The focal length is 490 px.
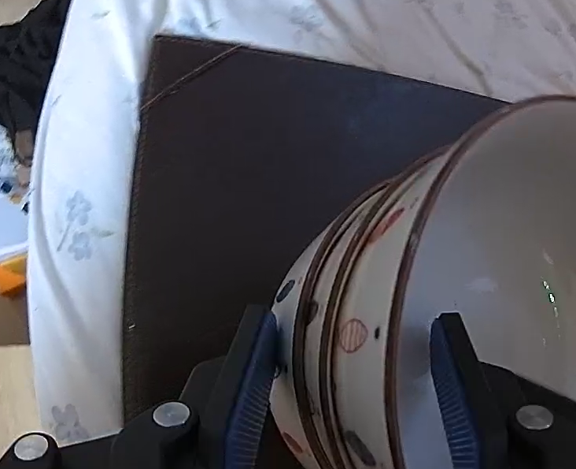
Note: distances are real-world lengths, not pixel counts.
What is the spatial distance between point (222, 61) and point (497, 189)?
0.587ft

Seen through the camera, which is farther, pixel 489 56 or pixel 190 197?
pixel 489 56

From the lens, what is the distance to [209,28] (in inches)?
10.04

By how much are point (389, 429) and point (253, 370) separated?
0.03 m

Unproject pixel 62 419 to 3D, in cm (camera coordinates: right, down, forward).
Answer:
(-10.6, 8.6, 19.6)

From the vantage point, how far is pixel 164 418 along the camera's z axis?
0.08 metres

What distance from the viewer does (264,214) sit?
0.780ft

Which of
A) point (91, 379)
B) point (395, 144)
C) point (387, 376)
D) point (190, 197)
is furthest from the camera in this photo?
point (395, 144)

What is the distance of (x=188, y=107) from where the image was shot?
9.52 inches

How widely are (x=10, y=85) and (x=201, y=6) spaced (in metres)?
0.28

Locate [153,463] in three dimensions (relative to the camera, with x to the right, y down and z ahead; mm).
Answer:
(-22, 36, 70)

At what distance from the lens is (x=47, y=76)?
0.41m

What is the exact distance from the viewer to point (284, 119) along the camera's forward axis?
0.26 meters

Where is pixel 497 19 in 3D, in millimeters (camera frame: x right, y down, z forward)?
(163, -171, 331)

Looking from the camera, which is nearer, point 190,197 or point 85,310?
point 85,310

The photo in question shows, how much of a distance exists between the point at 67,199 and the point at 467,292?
18.8 cm

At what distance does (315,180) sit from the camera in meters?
0.25

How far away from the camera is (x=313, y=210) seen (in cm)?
24.5

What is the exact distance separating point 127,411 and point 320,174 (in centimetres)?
15.2

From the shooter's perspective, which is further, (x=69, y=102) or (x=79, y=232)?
(x=69, y=102)

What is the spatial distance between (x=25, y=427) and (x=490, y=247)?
50.9 cm

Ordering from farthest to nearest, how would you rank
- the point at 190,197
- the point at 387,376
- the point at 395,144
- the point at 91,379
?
the point at 395,144
the point at 190,197
the point at 91,379
the point at 387,376

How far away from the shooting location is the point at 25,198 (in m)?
0.48
